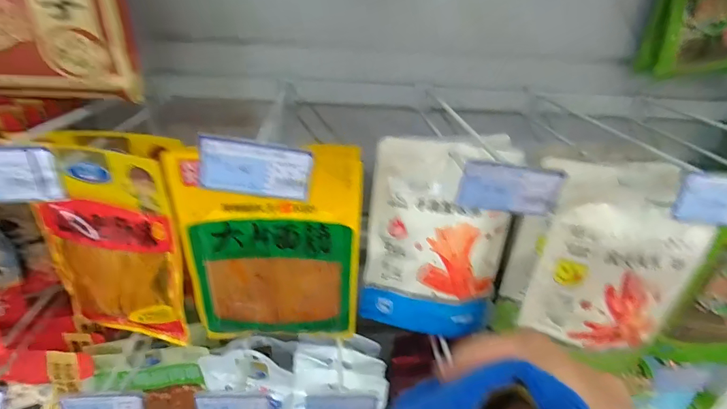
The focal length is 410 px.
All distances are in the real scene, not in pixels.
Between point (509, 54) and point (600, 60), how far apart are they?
150 millimetres

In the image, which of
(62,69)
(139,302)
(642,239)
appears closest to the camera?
(62,69)

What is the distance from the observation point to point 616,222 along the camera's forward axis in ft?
1.363

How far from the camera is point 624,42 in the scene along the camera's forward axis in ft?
2.144

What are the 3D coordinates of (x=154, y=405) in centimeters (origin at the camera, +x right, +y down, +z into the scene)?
(-30.7, 29.5, 59.7)

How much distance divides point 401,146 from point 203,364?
1.374 ft

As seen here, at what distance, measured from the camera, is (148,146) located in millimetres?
472

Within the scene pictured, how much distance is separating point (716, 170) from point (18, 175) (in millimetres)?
751

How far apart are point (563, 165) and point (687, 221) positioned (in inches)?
4.54

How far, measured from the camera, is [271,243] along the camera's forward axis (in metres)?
0.443

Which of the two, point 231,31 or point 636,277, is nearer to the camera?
point 636,277

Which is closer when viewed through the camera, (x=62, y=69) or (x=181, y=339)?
(x=62, y=69)

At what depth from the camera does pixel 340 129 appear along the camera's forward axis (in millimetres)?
690

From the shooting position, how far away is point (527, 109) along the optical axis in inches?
25.55

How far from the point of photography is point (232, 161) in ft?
0.963

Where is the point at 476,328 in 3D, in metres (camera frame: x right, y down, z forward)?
(0.152, 0.168, 0.551)

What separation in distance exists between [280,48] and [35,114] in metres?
0.332

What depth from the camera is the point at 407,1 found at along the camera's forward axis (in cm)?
60.6

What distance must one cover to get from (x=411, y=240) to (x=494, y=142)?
0.168m

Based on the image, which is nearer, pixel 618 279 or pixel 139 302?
pixel 618 279

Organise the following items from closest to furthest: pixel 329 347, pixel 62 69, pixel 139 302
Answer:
pixel 62 69
pixel 139 302
pixel 329 347

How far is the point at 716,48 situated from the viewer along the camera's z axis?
1.970ft

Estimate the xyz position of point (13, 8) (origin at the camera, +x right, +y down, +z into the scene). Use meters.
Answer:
(-0.295, -0.165, 0.343)
